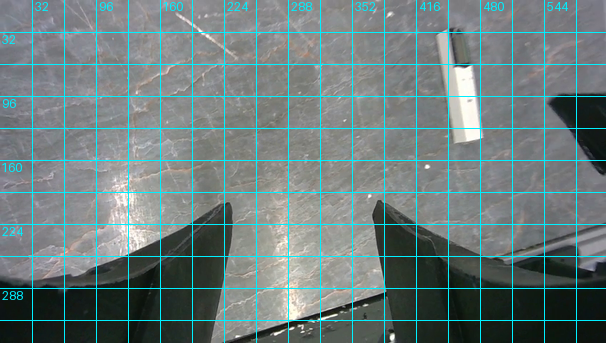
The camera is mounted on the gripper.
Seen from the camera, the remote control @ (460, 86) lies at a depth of 40.9 centimetres.
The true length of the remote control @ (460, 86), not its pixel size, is 15.6 centimetres.
